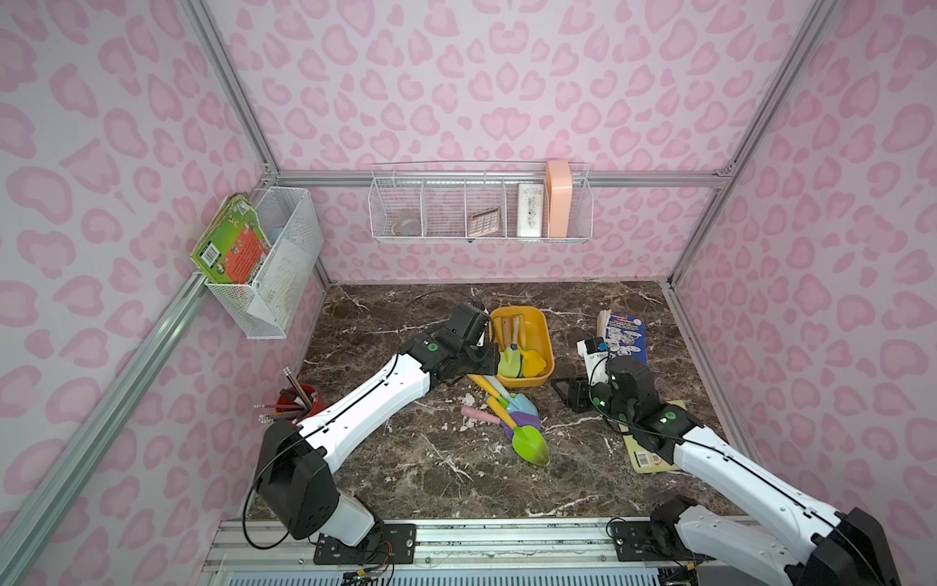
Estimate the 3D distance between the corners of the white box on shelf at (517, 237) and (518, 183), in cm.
13.7
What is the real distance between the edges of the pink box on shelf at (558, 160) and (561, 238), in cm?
18.5
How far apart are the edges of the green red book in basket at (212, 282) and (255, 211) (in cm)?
18.4
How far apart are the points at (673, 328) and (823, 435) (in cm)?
42.8
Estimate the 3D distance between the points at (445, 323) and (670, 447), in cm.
72.0
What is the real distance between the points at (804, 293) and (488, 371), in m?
0.714
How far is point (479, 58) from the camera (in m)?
0.793
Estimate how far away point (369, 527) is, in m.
0.635
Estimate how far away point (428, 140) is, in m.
0.921
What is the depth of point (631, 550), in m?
0.735
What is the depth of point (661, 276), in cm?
127.2
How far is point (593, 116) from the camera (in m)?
0.881
